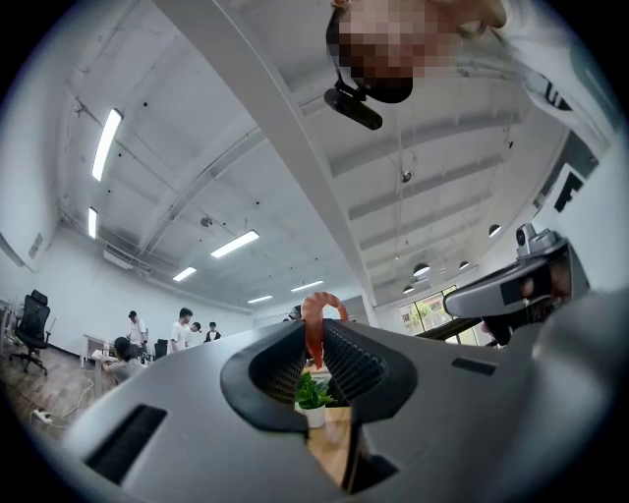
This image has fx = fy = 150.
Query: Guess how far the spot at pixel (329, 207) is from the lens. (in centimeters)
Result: ~131.4 cm.
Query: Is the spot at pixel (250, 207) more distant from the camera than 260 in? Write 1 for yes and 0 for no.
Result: 0
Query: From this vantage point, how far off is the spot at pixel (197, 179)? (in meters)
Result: ~1.864 m.
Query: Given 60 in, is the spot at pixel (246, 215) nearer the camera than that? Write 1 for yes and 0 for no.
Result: 0
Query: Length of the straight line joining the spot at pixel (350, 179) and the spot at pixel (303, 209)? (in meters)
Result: ~1.177 m.
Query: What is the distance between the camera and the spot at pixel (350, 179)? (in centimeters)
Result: ~274.6 cm.
